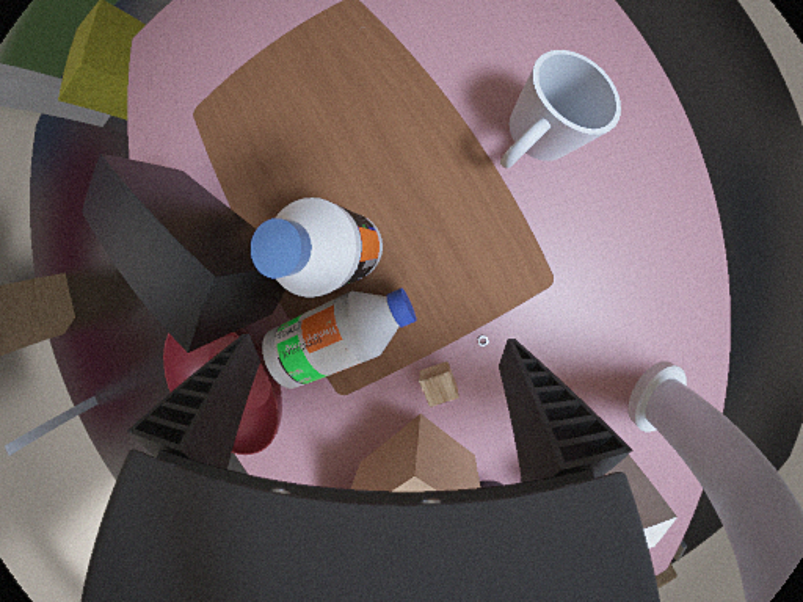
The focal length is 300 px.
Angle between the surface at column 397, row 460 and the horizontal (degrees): 90°
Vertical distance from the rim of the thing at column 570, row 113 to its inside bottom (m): 0.086 m
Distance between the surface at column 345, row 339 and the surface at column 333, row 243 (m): 0.087 m
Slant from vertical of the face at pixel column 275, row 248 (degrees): 90°
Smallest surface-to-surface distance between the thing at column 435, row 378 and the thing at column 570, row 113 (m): 0.177 m
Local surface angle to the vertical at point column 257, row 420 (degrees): 48°
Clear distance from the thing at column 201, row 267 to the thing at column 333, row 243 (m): 0.020 m
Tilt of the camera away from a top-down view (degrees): 12°
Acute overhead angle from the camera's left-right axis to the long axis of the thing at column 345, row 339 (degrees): 25°
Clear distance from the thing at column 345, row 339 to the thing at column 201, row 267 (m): 0.016 m
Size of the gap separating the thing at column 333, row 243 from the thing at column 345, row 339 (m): 0.007 m
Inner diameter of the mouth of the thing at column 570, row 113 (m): 0.064 m
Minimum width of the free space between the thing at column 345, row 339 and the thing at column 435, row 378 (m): 0.043 m
